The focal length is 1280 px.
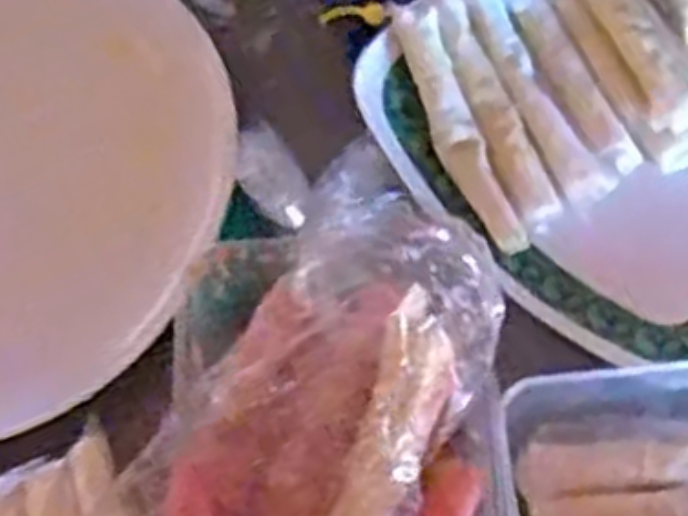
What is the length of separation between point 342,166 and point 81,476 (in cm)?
16.6

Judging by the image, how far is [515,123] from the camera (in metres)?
0.566

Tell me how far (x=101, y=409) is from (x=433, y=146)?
18.1 cm

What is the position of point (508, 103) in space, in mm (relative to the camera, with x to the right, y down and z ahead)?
(74, -69, 569)

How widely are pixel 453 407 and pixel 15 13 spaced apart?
0.353 metres

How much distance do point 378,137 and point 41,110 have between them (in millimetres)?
155

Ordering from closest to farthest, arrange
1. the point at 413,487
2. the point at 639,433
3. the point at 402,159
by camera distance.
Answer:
the point at 413,487 → the point at 639,433 → the point at 402,159

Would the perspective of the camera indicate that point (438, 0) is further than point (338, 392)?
Yes

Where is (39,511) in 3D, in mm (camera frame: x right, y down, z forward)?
(-116, 96, 497)

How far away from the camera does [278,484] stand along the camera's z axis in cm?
33.4

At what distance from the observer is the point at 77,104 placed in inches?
22.85

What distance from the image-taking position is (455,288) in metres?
0.347

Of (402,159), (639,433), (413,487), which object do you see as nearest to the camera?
(413,487)

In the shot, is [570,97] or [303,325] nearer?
[303,325]

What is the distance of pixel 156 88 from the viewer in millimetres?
577

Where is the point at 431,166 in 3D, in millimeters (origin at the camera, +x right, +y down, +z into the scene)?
(39, -40, 561)

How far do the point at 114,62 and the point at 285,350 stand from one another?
28.5cm

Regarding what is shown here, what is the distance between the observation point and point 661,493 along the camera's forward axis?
490mm

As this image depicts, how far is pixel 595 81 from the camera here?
0.574 metres

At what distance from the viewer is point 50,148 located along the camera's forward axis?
0.576 meters

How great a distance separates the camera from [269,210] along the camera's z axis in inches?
20.44

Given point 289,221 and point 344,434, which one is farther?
point 289,221

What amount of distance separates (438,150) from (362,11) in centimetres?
8.7
